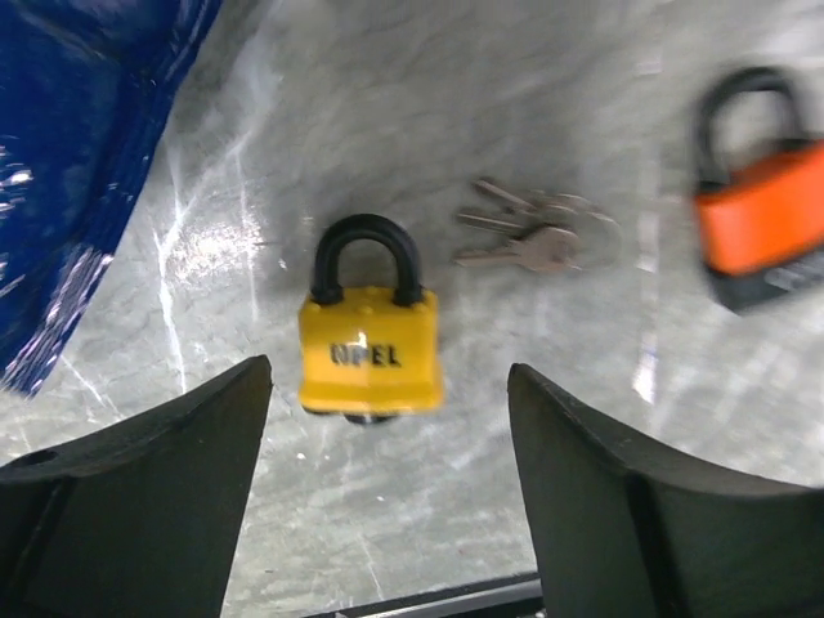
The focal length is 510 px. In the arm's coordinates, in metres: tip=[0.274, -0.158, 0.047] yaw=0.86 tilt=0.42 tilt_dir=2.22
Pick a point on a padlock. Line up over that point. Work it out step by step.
Padlock: pixel (760, 211)
Spot straight below the gripper: (388, 354)
Error right in the picture ~ 0.113 m
Error up in the picture ~ 0.043 m
Picture right, in the arm's axes = (cos(yaw), sin(yaw)) = (cos(0.86), sin(0.86)) = (0.652, 0.758)
Picture up, in the arm's axes = (-sin(yaw), cos(yaw)) = (-0.758, 0.652)
Move = error right * picture right + error up * picture up = 0.113 * (0.652, 0.758) + 0.043 * (-0.758, 0.652) = (0.041, 0.114) m
Target = tip + move = (0.274, -0.158) + (0.041, 0.114) = (0.315, -0.044) m
Length of the move = sqrt(0.041**2 + 0.114**2) = 0.121 m
Lined up to begin with (within 0.02 m)? 0.121 >= 0.02, so no
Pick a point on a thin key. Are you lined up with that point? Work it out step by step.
Thin key: pixel (547, 250)
Spot straight below the gripper: (388, 354)
Error right in the picture ~ 0.056 m
Error up in the picture ~ 0.024 m
Picture right, in the arm's axes = (cos(yaw), sin(yaw)) = (cos(0.86), sin(0.86)) = (0.652, 0.758)
Picture up, in the arm's axes = (-sin(yaw), cos(yaw)) = (-0.758, 0.652)
Move = error right * picture right + error up * picture up = 0.056 * (0.652, 0.758) + 0.024 * (-0.758, 0.652) = (0.018, 0.058) m
Target = tip + move = (0.274, -0.158) + (0.018, 0.058) = (0.292, -0.100) m
Length of the move = sqrt(0.018**2 + 0.058**2) = 0.061 m
Lined up (within 0.02 m)? 0.061 >= 0.02, so no
